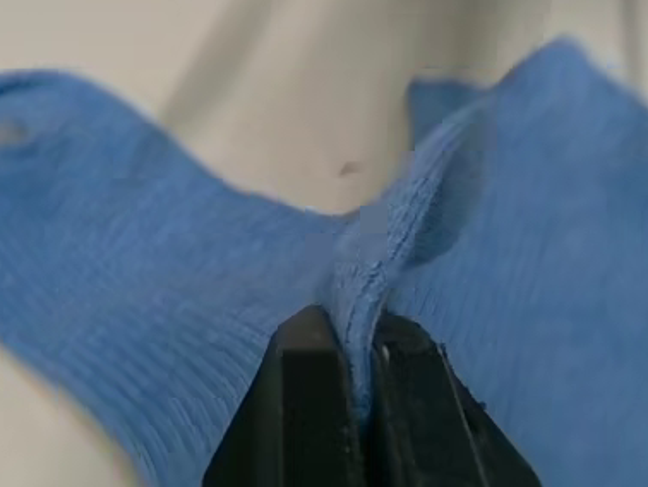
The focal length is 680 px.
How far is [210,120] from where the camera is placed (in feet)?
0.74

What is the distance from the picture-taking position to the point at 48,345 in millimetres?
156

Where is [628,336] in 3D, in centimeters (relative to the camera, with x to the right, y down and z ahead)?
(6.8, 2.1, 15.6)

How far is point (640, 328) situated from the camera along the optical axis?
158mm

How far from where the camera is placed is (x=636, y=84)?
24.1cm

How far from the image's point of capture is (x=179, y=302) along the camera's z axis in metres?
0.16

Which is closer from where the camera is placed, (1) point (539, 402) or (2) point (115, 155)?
(1) point (539, 402)

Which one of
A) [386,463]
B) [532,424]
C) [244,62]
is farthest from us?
[244,62]

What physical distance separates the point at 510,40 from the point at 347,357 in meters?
0.21

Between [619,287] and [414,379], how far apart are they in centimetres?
11.2

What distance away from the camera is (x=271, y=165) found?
21.4 centimetres

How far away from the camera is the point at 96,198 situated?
7.21 inches

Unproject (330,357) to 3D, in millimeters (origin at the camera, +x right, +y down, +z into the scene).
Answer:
(1, 12, 73)

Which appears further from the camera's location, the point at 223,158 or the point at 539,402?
the point at 223,158

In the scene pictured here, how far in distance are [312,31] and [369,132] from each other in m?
0.06

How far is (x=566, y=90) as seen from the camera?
0.675 ft

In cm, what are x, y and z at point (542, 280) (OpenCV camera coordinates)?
(5.2, 0.9, 16.4)

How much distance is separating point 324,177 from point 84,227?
7.5cm

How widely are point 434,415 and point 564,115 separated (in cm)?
15.4

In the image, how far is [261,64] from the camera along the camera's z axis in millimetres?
248

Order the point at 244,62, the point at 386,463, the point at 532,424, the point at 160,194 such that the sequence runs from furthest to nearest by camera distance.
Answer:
the point at 244,62, the point at 160,194, the point at 532,424, the point at 386,463

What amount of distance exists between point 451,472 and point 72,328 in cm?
11.8
